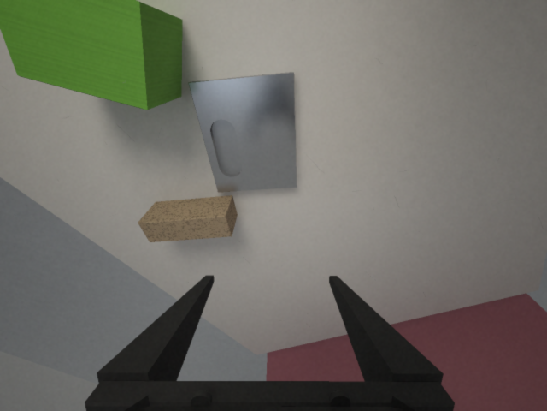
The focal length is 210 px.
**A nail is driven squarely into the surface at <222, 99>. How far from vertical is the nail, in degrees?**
0°.

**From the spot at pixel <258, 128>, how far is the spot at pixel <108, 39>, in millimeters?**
115 mm.

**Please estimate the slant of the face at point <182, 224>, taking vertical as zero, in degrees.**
89°.

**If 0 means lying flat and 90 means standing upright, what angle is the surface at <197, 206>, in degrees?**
90°.

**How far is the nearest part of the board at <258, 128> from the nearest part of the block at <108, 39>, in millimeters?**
8 mm.

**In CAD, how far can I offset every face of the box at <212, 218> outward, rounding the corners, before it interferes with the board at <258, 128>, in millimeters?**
9 mm.

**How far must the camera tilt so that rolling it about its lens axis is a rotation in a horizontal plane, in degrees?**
35°.

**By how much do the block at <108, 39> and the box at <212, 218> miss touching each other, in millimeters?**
108 mm.

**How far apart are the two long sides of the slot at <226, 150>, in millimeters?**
25 mm.

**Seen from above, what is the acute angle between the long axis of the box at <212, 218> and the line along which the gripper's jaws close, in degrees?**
7°.

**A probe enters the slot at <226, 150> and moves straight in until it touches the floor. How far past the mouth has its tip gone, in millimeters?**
6 mm.

